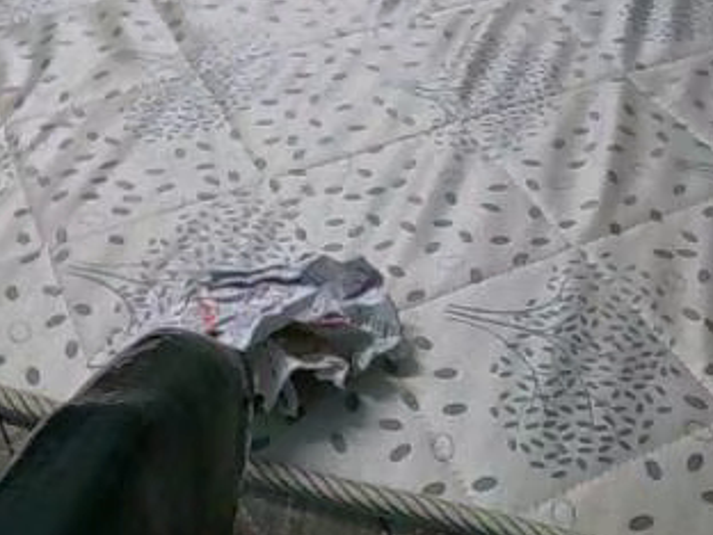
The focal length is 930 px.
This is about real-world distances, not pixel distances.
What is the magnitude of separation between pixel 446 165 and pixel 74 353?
0.585 feet

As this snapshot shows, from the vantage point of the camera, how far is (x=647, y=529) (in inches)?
11.42

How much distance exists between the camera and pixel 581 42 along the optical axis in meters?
0.496

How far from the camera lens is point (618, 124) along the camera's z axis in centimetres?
44.2

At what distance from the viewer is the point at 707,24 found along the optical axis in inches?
19.80

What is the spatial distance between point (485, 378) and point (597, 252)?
0.083 m

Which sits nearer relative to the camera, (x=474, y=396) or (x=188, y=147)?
(x=474, y=396)

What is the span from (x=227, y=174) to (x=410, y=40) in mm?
140

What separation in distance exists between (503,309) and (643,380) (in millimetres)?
62

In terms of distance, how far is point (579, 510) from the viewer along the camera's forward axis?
298 millimetres

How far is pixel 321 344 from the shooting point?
0.327m

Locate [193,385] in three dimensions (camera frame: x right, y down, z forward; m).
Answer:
(-0.015, 0.011, 0.087)

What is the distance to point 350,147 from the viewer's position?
445 mm

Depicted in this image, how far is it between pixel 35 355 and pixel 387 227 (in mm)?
147

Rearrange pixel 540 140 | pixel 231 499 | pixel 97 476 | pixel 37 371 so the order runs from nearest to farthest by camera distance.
pixel 97 476 < pixel 231 499 < pixel 37 371 < pixel 540 140

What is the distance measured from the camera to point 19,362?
36.9 cm

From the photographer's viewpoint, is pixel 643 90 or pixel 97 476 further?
pixel 643 90

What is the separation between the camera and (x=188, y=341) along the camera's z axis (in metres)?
0.096

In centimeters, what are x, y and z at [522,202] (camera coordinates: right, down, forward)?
(7.4, -2.8, 40.7)

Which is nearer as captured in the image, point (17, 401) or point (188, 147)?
point (17, 401)

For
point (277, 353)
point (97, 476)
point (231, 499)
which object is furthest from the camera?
point (277, 353)

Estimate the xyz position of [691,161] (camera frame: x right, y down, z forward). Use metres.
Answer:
(0.157, -0.050, 0.421)
